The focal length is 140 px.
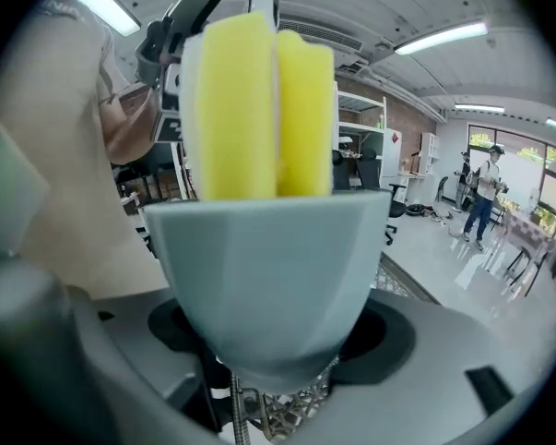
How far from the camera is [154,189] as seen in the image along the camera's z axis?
179.0 cm

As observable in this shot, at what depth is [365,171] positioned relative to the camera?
5.165ft

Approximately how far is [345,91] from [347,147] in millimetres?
1313

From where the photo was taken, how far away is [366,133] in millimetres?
2028

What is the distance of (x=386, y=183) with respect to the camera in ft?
6.866

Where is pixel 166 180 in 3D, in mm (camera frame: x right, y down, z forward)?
(-1852, -668, 1874)

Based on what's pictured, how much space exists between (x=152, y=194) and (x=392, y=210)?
348.7 cm

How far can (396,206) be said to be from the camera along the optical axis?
4.707 ft

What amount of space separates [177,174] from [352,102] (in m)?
2.665

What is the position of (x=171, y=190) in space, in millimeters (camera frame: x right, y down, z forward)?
(-1804, -512, 1964)

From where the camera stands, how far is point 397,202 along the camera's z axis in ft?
5.026

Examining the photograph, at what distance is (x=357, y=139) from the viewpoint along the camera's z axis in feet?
7.362

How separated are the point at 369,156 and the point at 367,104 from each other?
0.978 m

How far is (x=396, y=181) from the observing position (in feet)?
7.018
